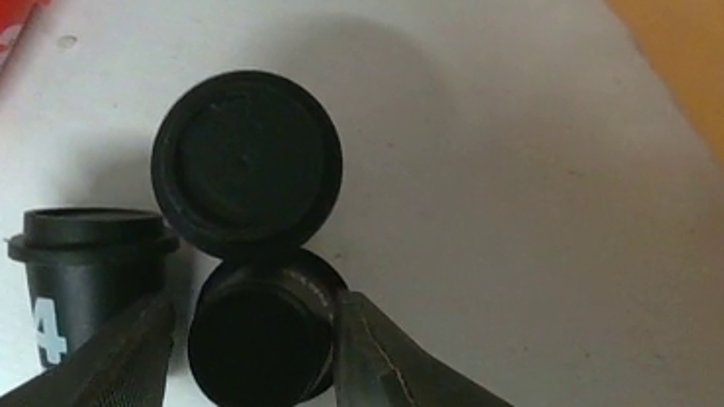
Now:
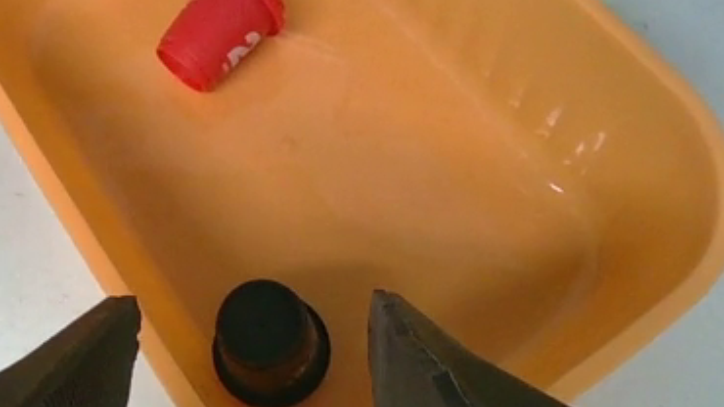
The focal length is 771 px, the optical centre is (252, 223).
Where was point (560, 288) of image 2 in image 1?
out of view
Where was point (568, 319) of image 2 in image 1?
out of view
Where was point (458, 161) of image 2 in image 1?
out of view
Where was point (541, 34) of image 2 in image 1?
out of view
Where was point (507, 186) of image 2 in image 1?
out of view
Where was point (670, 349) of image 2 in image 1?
out of view
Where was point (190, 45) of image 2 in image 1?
out of view
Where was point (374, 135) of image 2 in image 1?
out of view
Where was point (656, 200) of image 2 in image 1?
out of view
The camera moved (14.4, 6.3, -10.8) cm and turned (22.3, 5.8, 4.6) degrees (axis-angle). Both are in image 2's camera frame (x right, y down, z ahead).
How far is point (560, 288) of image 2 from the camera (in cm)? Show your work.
Same point in image 1: out of view, so can't triangulate
Depth by eye ≈ 25.4 cm
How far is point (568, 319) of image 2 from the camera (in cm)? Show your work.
Same point in image 1: out of view, so can't triangulate
Depth by eye ≈ 24.3 cm
